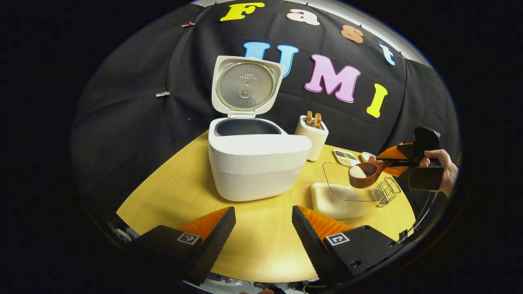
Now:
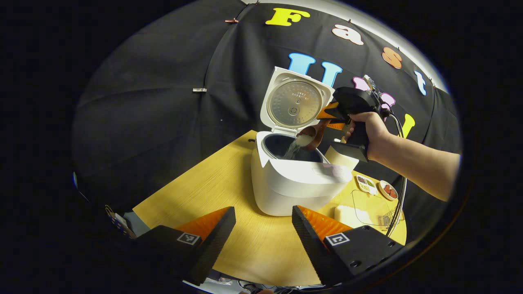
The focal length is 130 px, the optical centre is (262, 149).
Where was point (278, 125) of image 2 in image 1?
[234, 109]
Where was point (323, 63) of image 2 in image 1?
[279, 47]
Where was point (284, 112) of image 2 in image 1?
[237, 96]
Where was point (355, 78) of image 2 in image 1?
[313, 55]
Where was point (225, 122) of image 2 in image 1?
[193, 120]
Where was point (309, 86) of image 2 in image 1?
[255, 67]
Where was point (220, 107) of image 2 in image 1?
[185, 106]
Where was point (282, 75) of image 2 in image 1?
[226, 62]
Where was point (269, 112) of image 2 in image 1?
[220, 99]
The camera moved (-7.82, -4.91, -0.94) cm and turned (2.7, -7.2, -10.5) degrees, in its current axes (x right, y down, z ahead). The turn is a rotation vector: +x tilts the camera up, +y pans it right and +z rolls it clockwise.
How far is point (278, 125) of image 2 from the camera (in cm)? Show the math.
Match in image 1: (234, 109)
Lens distortion: too large to triangulate
Depth ≈ 47.0 cm
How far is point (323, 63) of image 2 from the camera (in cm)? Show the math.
Match in image 1: (279, 47)
Lens distortion: too large to triangulate
Depth ≈ 55.7 cm
